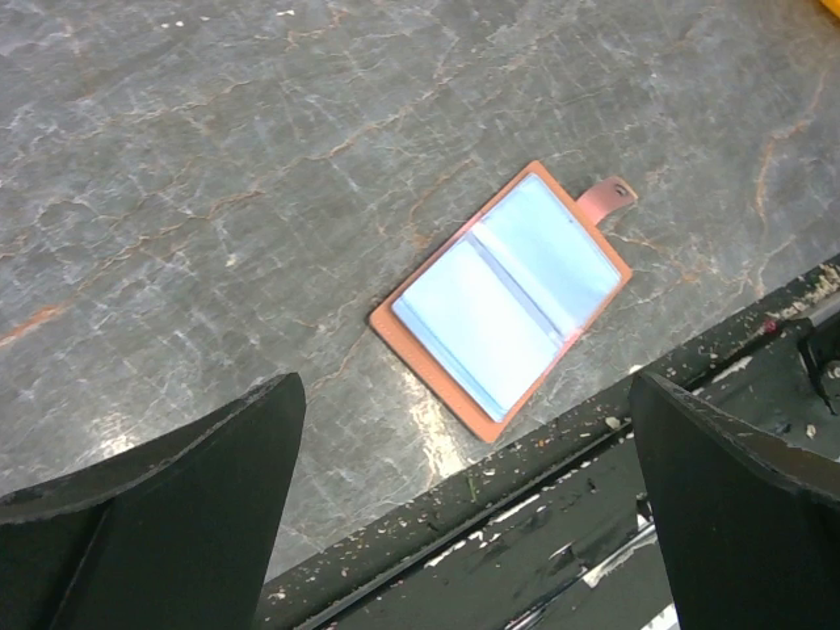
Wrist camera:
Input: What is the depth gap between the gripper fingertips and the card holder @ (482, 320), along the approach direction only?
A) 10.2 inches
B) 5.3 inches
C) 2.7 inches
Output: B
